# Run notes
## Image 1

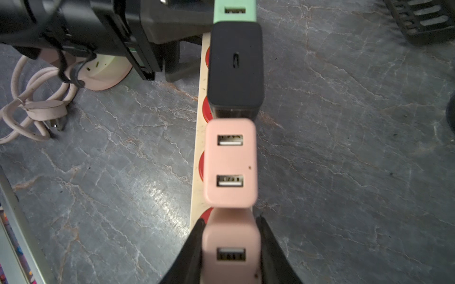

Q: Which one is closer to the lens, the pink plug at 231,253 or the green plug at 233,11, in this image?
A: the pink plug
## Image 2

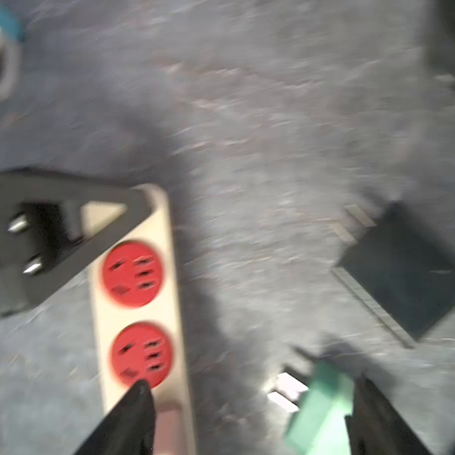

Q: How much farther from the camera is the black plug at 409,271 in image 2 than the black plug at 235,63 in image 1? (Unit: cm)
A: 8.0 centimeters
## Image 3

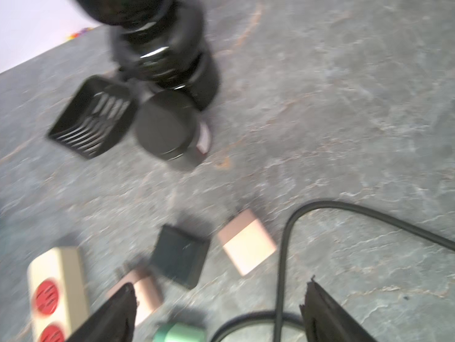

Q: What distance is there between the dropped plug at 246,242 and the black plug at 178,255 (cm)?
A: about 7.1 centimeters
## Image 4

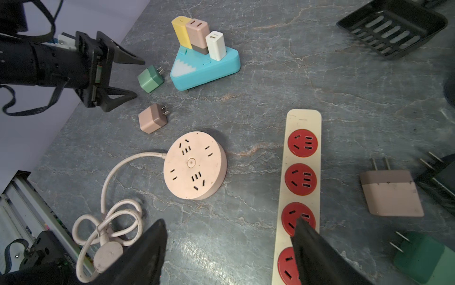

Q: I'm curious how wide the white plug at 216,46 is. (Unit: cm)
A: about 3.0 centimeters
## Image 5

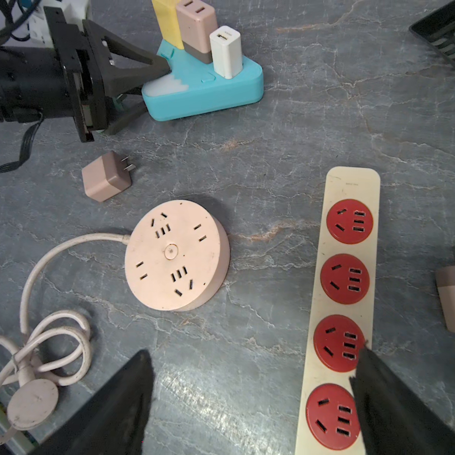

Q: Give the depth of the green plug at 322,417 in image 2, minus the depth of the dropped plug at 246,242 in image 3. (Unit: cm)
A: -2.9 centimeters
